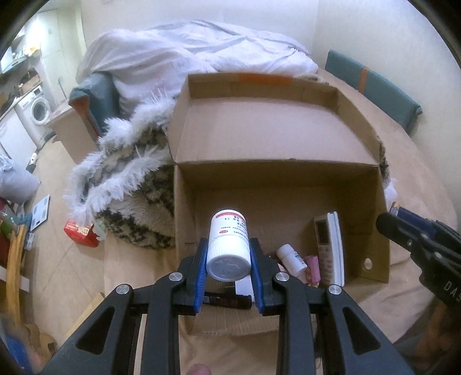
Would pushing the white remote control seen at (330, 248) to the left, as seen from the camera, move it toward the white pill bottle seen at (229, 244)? yes
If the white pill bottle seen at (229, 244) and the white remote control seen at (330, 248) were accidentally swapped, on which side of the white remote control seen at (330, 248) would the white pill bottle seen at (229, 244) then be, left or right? right
